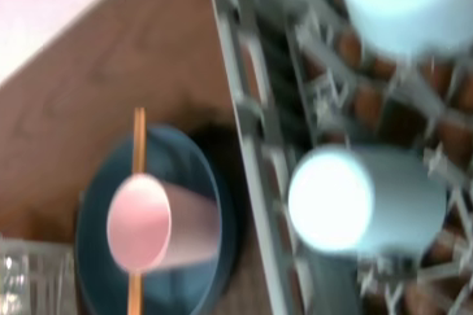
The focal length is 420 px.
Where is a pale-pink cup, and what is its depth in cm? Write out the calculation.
Location: (164, 221)
Endpoints: (107, 228), (217, 211)
Size in the image = sqrt((217 - 107)^2 + (228 - 211)^2) = 111 px
Actual size: about 9.2 cm
Distance from the camera = focal length * actual size / size in the image = 420 * 9.2 / 111 = 34.8 cm
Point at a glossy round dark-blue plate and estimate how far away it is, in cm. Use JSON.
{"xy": [183, 289], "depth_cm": 41.6}
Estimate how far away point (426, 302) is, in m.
0.295
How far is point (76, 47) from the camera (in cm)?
57.0
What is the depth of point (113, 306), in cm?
42.4
